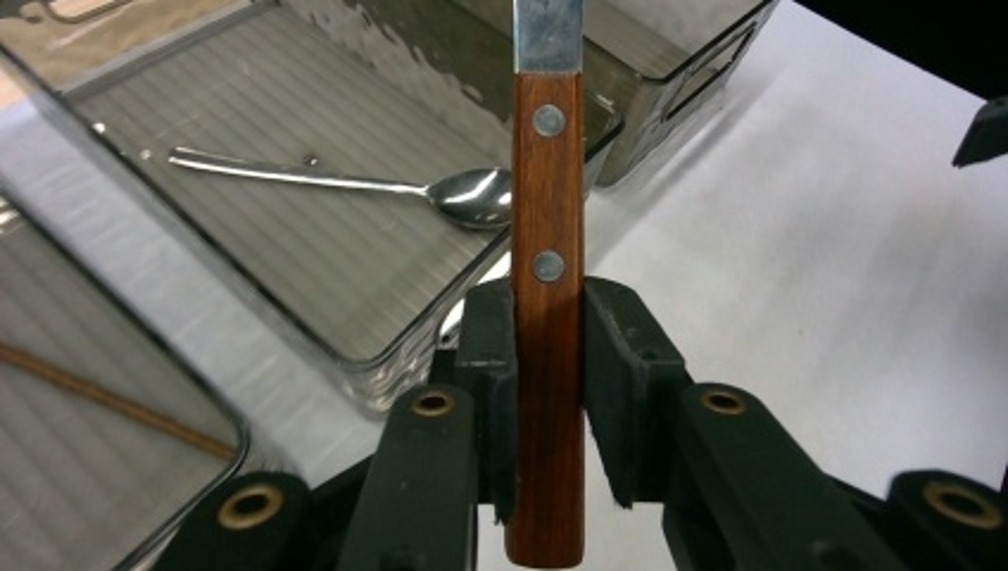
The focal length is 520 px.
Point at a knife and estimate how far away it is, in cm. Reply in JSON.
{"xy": [547, 296], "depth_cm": 8.7}
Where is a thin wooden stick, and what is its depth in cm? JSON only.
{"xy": [112, 396], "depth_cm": 20.6}
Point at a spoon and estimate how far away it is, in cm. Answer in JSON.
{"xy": [360, 182], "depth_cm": 27.4}
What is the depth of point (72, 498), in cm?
19.1
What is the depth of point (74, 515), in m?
0.189
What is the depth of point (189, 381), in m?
0.216
